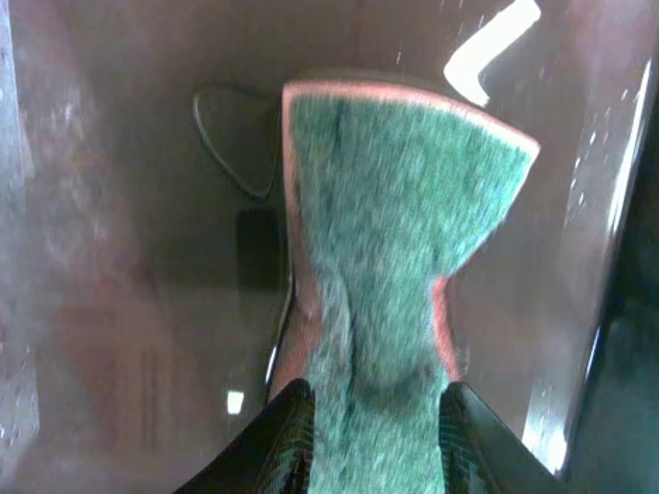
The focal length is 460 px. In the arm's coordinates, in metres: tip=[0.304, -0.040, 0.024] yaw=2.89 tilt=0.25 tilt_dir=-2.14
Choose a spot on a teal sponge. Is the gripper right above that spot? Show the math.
Teal sponge: at (407, 165)
Spot straight below the gripper: (373, 390)
Offset right in the image ~ 0.006 m
Offset up in the image ~ 0.049 m
Image right, in the arm's axes = (cos(yaw), sin(yaw)) = (cos(2.89), sin(2.89)) = (-0.969, 0.249)
Image up, in the arm's axes = (-sin(yaw), cos(yaw)) = (-0.249, -0.969)
Move = offset right * image right + offset up * image up = 0.006 * (-0.969, 0.249) + 0.049 * (-0.249, -0.969) = (-0.018, -0.046) m
New position = tip + move = (0.304, -0.040) + (-0.018, -0.046) = (0.286, -0.086) m
Length of the move = sqrt((-0.018)**2 + (-0.046)**2) = 0.049 m
Lined up (within 0.02 m)? 0.049 >= 0.02, so no
